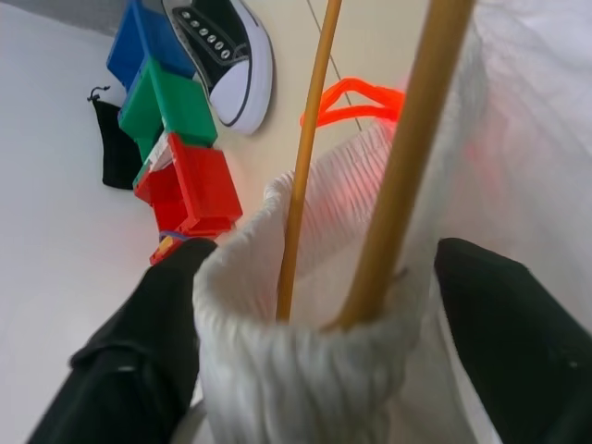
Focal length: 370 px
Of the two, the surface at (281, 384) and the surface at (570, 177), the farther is the surface at (570, 177).
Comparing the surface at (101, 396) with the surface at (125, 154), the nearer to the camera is the surface at (101, 396).
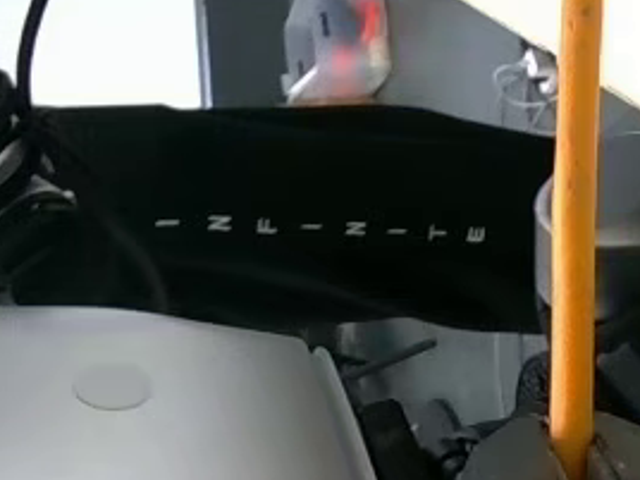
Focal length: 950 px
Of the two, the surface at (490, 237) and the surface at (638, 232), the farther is the surface at (490, 237).
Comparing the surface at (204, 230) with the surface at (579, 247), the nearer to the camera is the surface at (579, 247).
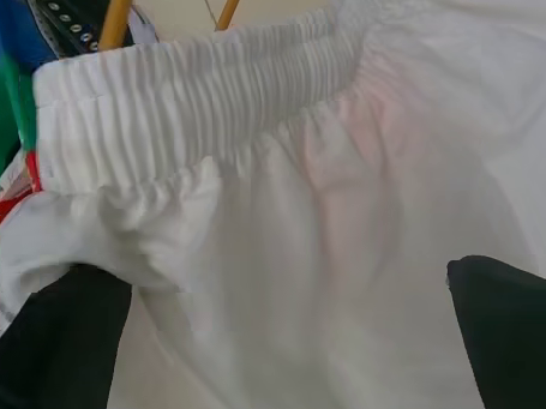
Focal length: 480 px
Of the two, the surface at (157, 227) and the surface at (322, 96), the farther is the surface at (322, 96).
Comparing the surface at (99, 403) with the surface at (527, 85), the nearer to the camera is the surface at (99, 403).
